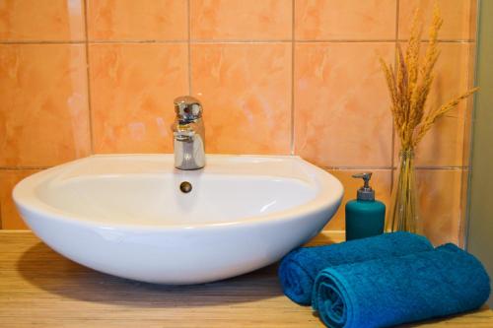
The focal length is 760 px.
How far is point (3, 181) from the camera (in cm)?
167.0
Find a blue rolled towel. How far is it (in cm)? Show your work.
Pixel: (337, 255)
Edges: (280, 279), (424, 237)
Size in the image = √((424 − 280)² + (279 − 237)²) = 150 px
Real size ≈ 24.3 cm
Distance from the camera = focal length × real size ÷ size in the image = 760 × 24.3 ÷ 150 = 123.1 cm
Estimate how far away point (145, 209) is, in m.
1.475
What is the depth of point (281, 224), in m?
1.161
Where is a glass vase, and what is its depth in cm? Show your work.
Pixel: (404, 197)
Edges: (403, 230), (406, 150)
Size in the image = √((406 − 403)² + (230 − 150)²) = 80 px
Real size ≈ 15.8 cm
Distance from the camera = focal length × real size ÷ size in the image = 760 × 15.8 ÷ 80 = 150.1 cm
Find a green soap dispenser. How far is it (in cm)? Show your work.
Pixel: (365, 212)
Edges: (362, 237), (368, 172)
Size in the image = √((368 − 362)² + (237 − 172)²) = 65 px
Real size ≈ 12.0 cm
Distance from the camera = focal length × real size ÷ size in the image = 760 × 12.0 ÷ 65 = 140.3 cm
